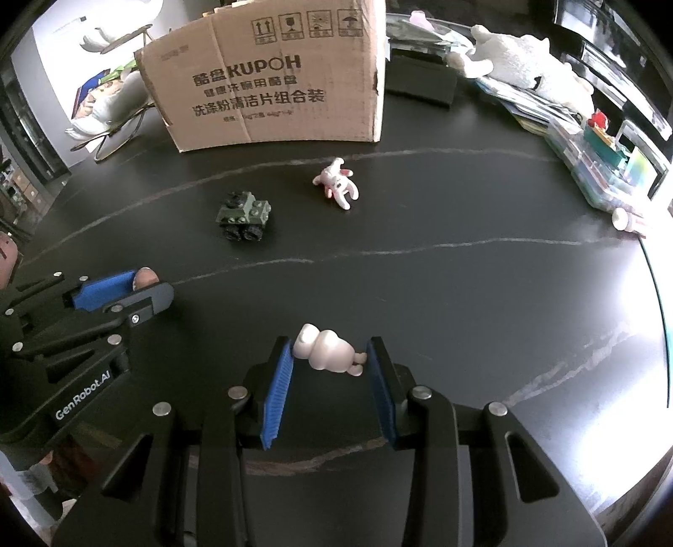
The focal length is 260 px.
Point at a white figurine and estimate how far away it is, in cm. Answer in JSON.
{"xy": [323, 348], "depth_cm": 11.1}
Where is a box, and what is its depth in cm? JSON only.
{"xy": [258, 71], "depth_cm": 16.0}
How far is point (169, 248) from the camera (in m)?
0.184
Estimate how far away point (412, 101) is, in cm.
26.8
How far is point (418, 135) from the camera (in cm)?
22.8
